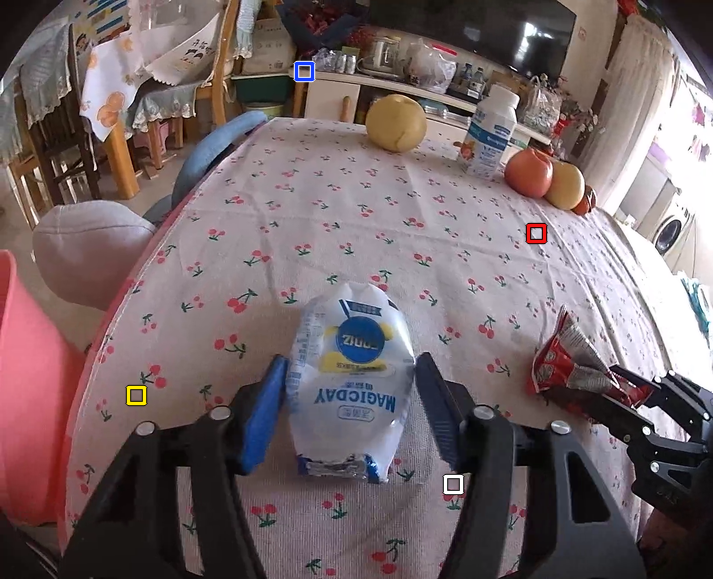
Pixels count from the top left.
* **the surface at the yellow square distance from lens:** 98 millimetres
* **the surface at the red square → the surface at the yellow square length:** 380 millimetres
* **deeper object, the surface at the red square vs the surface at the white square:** The surface at the red square
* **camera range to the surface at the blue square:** 929 millimetres
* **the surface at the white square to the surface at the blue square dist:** 1395 millimetres
